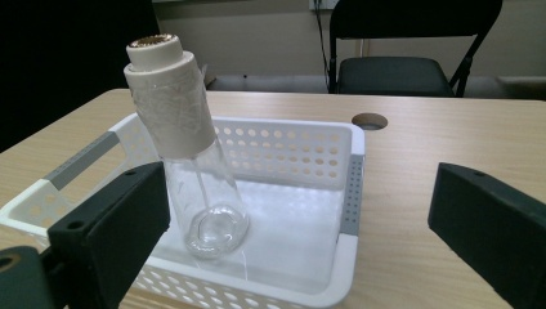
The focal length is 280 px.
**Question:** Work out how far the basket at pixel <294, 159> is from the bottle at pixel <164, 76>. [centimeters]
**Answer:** 17 centimetres.

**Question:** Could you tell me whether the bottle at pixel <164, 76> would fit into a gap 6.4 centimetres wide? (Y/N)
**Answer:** Y.

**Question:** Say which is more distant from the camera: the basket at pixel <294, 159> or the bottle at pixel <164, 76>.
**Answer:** The basket.

